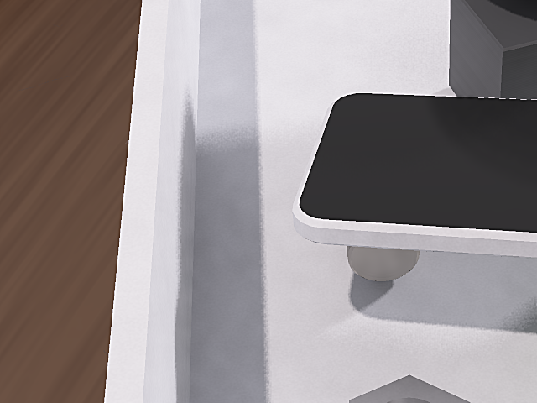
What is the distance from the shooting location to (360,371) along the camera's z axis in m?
0.364

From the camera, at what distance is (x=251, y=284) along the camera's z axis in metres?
0.395

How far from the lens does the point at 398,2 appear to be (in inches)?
20.23

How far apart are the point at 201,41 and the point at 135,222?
0.203 metres

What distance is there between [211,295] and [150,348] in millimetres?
107

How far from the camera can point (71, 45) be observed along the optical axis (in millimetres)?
514

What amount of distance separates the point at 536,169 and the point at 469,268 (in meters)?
0.054

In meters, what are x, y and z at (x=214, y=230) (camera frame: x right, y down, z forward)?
(-0.018, 0.010, 0.416)

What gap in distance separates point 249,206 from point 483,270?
3.27 inches

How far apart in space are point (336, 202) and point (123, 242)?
0.218 ft

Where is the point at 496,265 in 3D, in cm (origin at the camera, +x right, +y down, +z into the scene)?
(7.2, 2.0, 39.3)

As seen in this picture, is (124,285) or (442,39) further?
(442,39)

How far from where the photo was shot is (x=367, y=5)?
0.514 metres

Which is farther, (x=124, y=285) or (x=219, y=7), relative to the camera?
(x=219, y=7)

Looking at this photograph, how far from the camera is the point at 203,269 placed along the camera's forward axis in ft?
1.320

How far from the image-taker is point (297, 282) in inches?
15.53

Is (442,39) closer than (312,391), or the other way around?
(312,391)

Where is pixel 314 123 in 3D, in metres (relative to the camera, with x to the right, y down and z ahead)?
(0.017, -0.028, 0.456)

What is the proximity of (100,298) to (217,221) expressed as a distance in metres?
0.048

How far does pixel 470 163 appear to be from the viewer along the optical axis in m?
0.355

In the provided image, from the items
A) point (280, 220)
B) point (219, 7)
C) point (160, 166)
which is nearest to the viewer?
point (160, 166)

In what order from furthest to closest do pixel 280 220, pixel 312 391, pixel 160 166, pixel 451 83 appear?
pixel 451 83
pixel 280 220
pixel 312 391
pixel 160 166

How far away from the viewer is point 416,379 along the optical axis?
1.109 ft
